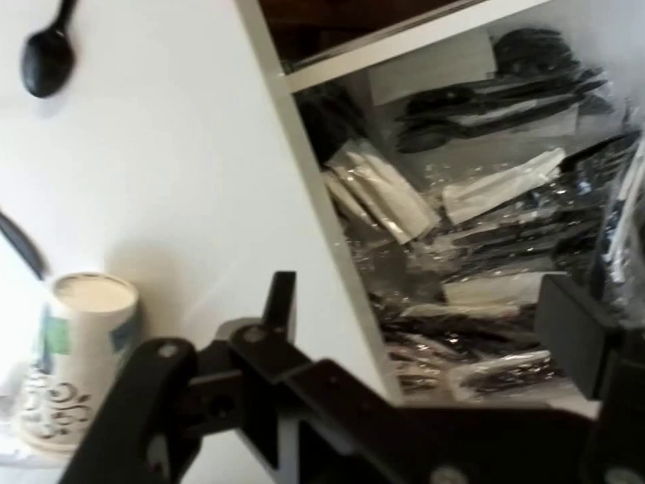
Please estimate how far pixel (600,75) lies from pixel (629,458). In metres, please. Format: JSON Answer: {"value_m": 0.357}
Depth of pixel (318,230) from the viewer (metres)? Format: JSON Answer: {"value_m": 0.338}
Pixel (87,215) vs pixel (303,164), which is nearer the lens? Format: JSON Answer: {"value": "pixel (303,164)"}
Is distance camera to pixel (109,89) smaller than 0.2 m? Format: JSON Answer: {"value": false}
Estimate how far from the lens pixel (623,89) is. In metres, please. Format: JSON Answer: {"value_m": 0.355}
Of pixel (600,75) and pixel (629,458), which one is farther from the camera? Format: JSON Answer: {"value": "pixel (600,75)"}
